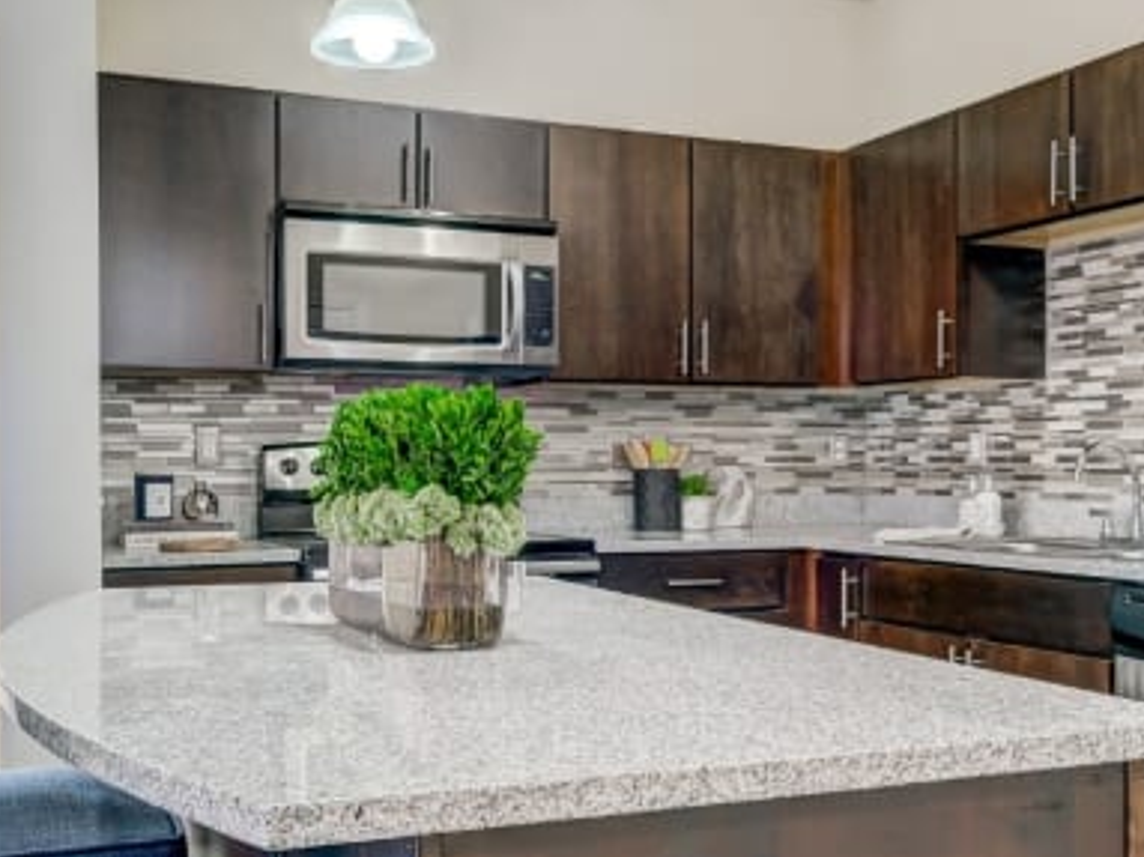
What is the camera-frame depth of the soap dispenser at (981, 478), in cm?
463.3
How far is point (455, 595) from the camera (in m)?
1.835
